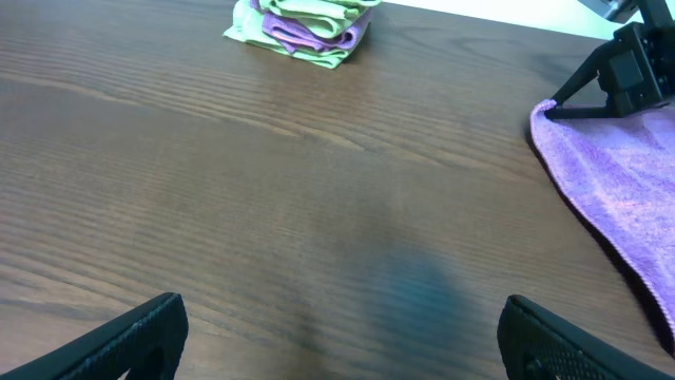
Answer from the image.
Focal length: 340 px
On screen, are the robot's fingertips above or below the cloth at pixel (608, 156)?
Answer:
Below
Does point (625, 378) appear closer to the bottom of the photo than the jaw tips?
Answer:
Yes
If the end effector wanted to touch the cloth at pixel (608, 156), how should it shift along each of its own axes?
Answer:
Right: 26.4 cm, then down: 4.5 cm, then forward: 24.5 cm
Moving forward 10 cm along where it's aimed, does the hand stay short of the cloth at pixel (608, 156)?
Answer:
Yes
